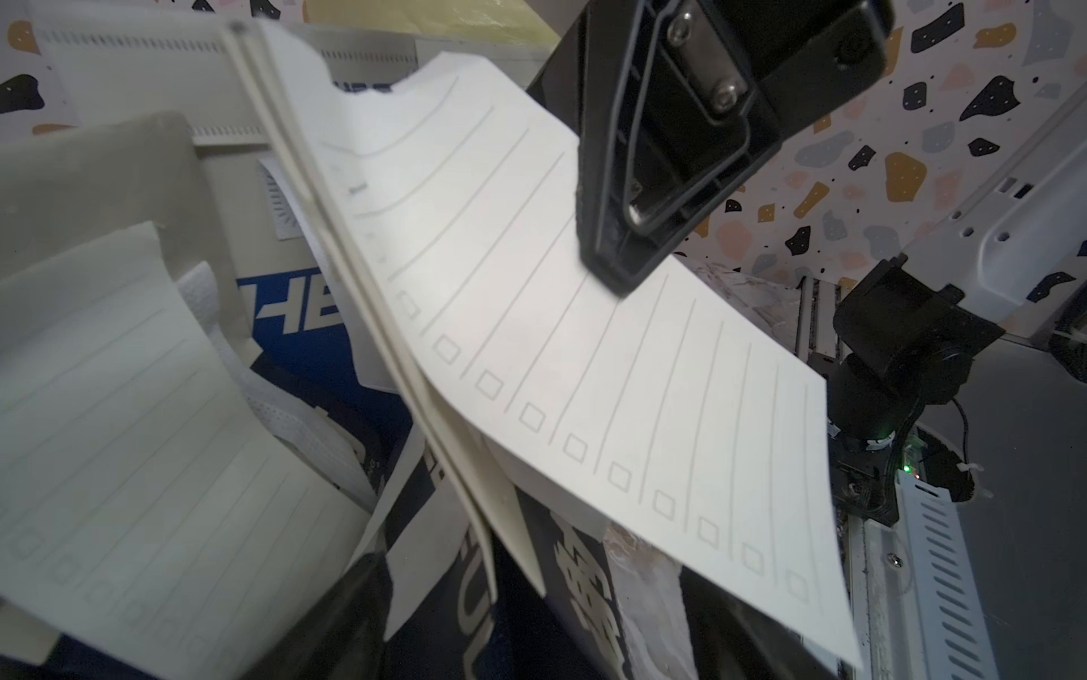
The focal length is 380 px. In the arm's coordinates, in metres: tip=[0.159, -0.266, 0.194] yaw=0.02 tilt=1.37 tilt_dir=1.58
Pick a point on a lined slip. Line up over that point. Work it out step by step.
Lined slip: pixel (640, 395)
Where the gripper would land: (537, 569)
Gap right in the image ≈ 0.020 m
Gap up in the image ≈ 0.018 m
Image right, in the arm's axes = (cos(yaw), sin(yaw)) = (cos(0.02), sin(0.02)) = (1.000, 0.020)
Image up, in the arm's axes = (-sin(yaw), cos(yaw)) = (-0.020, 1.000)
Move = gap right · image right + gap up · image up = 0.020 · (1.000, 0.020) + 0.018 · (-0.020, 1.000) = (0.020, 0.018) m
New position = tip + move = (0.159, -0.266) + (0.020, 0.018) = (0.179, -0.248) m
Length of the move = √(0.020² + 0.018²) = 0.027 m
Lined up before the move (within 0.02 m)? 0.027 ≥ 0.02, so no
